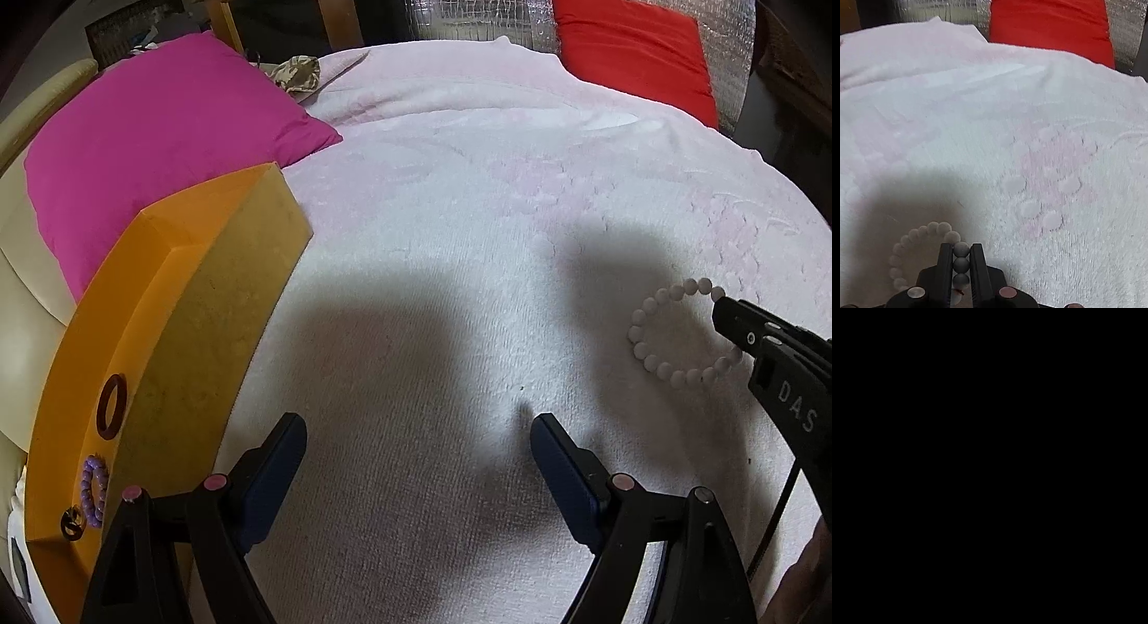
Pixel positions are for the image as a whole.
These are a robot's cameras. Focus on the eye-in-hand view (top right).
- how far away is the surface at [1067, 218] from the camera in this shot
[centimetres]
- 15.8 cm
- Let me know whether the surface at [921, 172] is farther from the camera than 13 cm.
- yes
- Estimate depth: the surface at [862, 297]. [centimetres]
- 10.3 cm
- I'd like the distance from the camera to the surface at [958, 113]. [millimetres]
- 254 mm
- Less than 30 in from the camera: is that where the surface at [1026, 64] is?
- yes
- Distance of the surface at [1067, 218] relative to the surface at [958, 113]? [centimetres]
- 16.6 cm
